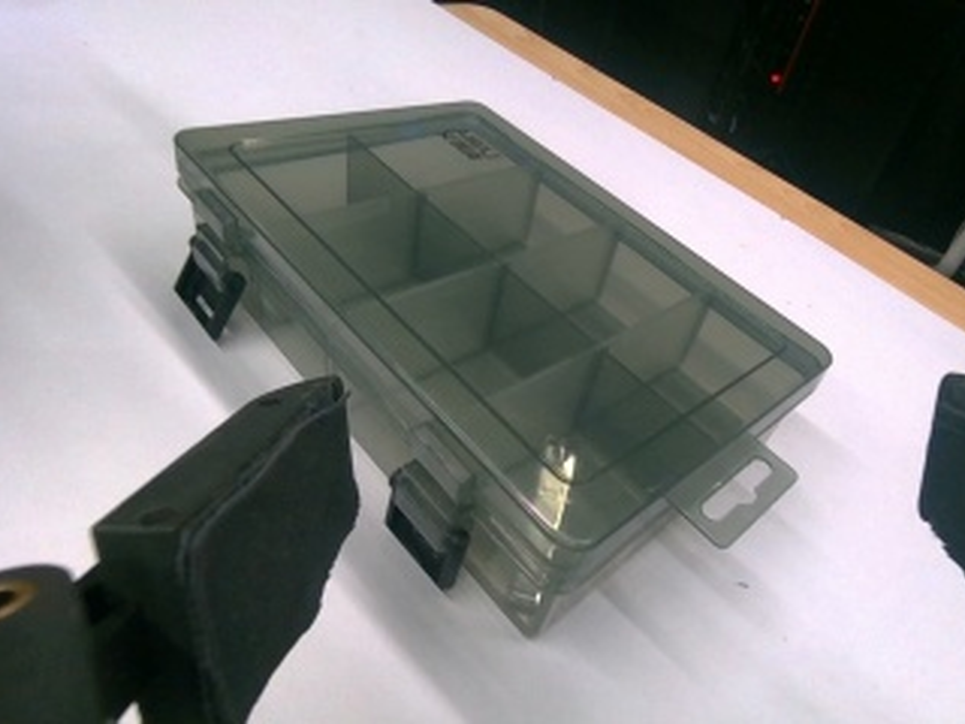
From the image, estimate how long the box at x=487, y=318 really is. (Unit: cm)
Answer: 21.6 cm or so.
